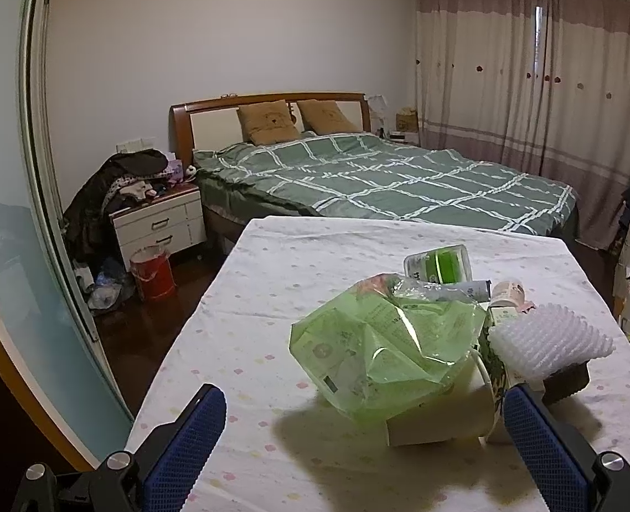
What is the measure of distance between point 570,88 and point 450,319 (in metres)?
3.260

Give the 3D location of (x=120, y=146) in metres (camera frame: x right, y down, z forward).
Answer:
(-1.324, -0.764, 1.956)

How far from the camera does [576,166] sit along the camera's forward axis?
2.315 meters

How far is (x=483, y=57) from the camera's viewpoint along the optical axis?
267.0 cm

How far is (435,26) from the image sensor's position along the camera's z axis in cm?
289.2

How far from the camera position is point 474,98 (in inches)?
114.14

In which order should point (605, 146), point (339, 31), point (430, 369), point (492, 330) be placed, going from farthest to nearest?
point (339, 31)
point (605, 146)
point (492, 330)
point (430, 369)

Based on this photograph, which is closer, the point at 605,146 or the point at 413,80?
the point at 605,146

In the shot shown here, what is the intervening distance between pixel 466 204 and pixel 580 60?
92.08 inches

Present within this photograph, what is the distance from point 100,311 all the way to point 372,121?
302.1 cm

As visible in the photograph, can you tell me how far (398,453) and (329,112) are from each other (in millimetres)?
2890

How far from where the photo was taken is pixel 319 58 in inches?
106.99

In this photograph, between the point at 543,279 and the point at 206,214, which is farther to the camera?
the point at 206,214

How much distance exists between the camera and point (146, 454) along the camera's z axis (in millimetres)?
69

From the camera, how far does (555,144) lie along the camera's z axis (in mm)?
2431

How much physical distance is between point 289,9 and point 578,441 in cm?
317.1

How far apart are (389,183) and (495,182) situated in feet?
2.282

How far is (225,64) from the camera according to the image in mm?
2239

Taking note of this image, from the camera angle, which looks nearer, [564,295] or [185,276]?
[564,295]

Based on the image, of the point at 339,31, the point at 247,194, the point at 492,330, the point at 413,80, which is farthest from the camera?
the point at 413,80

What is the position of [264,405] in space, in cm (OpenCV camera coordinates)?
(-5.1, 14.0, 30.2)

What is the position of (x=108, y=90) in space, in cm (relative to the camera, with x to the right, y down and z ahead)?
(-139.9, -113.3, 177.0)

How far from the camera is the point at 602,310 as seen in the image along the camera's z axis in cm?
39.8
